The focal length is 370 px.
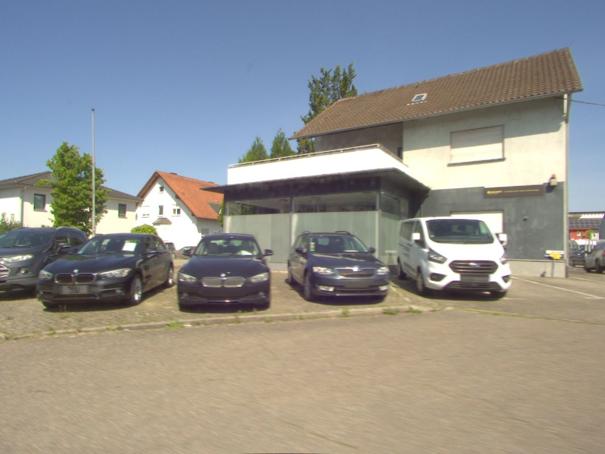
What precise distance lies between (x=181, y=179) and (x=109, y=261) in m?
43.8

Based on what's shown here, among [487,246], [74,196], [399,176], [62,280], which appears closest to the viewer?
[62,280]

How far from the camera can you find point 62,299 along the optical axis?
6339 mm

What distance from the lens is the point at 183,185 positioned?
47.3 meters

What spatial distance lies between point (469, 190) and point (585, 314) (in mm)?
8921

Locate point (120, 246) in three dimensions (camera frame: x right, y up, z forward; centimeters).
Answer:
(-493, -51, 980)

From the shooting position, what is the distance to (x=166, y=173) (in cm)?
4669

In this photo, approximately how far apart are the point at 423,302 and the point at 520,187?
9.06 metres

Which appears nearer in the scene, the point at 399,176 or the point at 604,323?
the point at 604,323

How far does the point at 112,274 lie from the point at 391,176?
9.69m

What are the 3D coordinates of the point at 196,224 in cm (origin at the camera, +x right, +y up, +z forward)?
(-1262, 27, 4331)

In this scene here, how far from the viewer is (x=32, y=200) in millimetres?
27963

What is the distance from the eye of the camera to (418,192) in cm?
1679

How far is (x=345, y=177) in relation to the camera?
13.4m

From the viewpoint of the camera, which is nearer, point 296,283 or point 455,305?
point 455,305

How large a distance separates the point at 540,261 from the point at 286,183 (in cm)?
1002

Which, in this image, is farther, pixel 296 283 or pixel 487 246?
pixel 296 283

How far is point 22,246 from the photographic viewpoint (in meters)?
8.27

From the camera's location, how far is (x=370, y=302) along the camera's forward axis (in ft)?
25.9

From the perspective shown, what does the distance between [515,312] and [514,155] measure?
9479 mm

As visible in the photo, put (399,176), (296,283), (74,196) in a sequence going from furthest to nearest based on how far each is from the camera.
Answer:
(74,196)
(399,176)
(296,283)

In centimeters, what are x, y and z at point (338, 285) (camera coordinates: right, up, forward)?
(70, -109, 728)

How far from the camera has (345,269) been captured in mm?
7415
